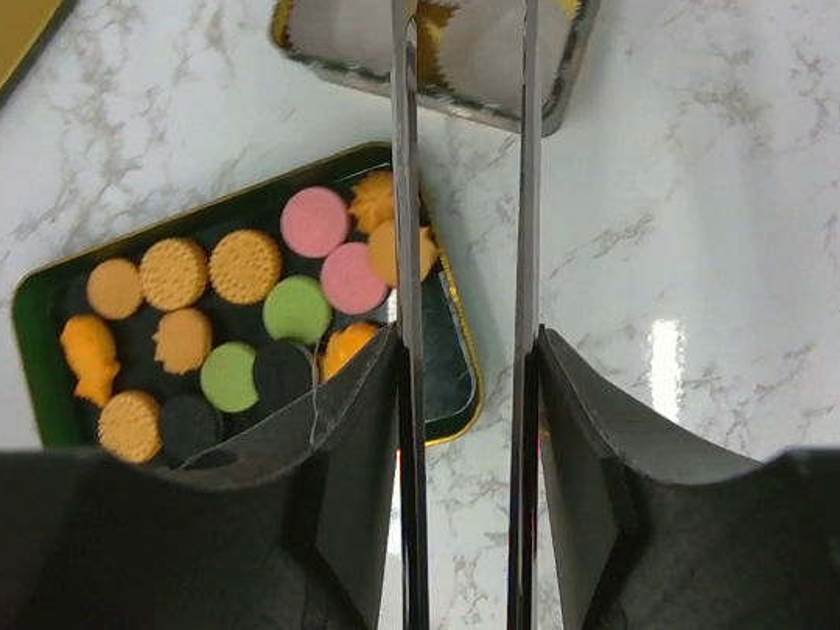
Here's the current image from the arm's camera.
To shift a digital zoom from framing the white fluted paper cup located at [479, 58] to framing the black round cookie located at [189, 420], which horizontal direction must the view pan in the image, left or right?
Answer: Left
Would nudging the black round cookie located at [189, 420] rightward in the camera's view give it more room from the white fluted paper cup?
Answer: No
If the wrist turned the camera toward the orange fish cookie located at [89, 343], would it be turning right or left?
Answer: Left
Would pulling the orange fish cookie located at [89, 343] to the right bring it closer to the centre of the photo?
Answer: Yes
